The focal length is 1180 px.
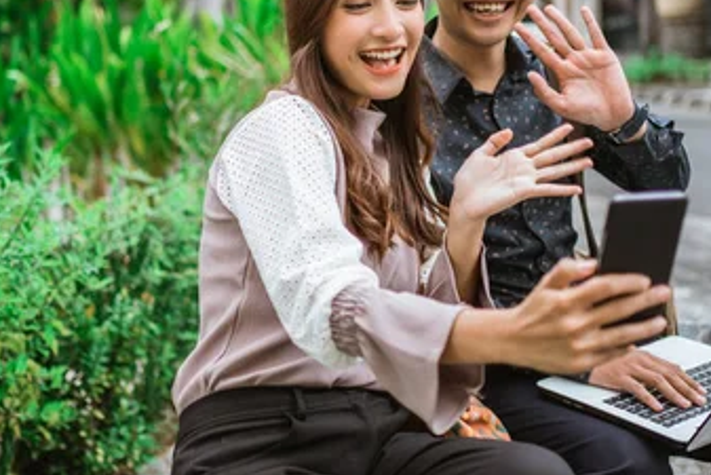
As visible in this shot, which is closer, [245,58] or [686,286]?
[245,58]

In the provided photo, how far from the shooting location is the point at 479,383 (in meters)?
1.53

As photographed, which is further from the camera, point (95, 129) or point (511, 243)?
point (95, 129)

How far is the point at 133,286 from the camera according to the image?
324 centimetres

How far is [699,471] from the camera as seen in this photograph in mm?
3465

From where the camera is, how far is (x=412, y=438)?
1.71m

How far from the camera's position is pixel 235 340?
1706 millimetres

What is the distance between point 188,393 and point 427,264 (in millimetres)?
424

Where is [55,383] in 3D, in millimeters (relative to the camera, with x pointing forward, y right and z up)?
(2720, -690, -335)

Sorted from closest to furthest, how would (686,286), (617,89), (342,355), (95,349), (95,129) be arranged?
(342,355) → (617,89) → (95,349) → (95,129) → (686,286)

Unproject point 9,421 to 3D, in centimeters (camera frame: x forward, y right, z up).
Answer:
(270, -79, -42)

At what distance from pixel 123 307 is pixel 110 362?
0.65ft

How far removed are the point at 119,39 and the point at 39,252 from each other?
262 centimetres

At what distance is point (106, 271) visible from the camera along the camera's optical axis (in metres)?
3.18

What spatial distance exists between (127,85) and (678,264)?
124 inches

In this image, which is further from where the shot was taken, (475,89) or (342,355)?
(475,89)

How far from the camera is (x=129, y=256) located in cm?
327

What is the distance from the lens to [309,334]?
1.48 meters

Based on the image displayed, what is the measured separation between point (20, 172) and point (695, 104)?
42.7 ft

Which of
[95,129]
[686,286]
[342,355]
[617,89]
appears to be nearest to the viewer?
[342,355]

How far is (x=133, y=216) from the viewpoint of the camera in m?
3.21

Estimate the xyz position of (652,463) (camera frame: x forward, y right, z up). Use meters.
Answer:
(2.05, 0.51, -0.38)

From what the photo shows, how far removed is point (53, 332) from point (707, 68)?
1611 centimetres
